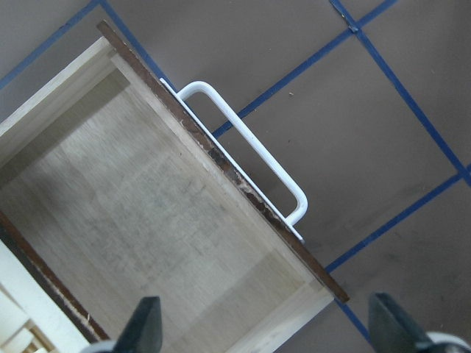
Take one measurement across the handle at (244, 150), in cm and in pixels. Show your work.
Actual size: about 16.2 cm
Endpoints: (187, 84), (301, 216)
Size in the image = sqrt((301 - 187)^2 + (216 - 84)^2) = 174 px
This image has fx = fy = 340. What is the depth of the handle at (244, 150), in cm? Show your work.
Distance from the camera = focal length * actual size / size in the image = 340 * 16.2 / 174 = 31.7 cm
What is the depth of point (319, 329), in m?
0.482
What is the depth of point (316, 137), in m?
0.457
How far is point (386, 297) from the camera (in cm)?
13.8
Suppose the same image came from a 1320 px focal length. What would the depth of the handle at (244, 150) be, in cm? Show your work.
Distance from the camera = focal length * actual size / size in the image = 1320 * 16.2 / 174 = 122.9 cm
